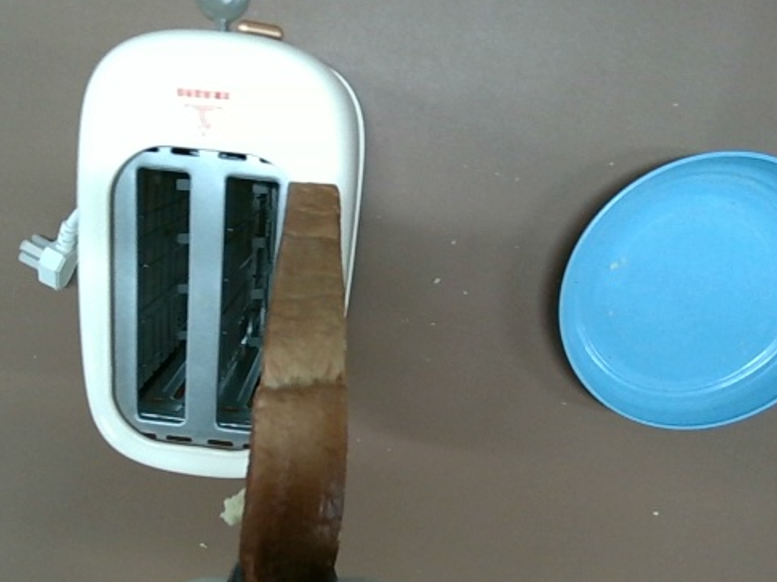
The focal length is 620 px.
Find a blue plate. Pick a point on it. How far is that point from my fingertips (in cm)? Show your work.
Where the fingertips would meet: at (289, 553), depth ≈ 16.4 cm
Blue plate: at (697, 291), depth ≈ 43.5 cm
Forward = object depth - fingertip depth = 43.5 - 16.4 = 27.1 cm
Right of the fingertips ≈ 27.2 cm
Down from the fingertips ≈ -8.2 cm
Distance = √(forward² + right² + down²) = √(27.1² + 27.2² + (-8.2)²) = 39.3 cm
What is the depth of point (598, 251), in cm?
42.5
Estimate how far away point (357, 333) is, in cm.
46.7
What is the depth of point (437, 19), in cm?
39.9
